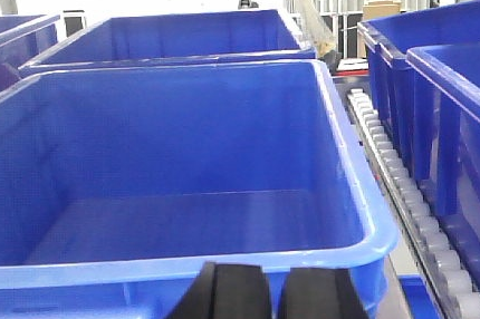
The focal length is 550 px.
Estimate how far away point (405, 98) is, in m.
0.703
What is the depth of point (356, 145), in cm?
36.6
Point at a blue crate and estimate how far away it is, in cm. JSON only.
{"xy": [248, 34], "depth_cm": 109.6}
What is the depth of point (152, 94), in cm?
62.1
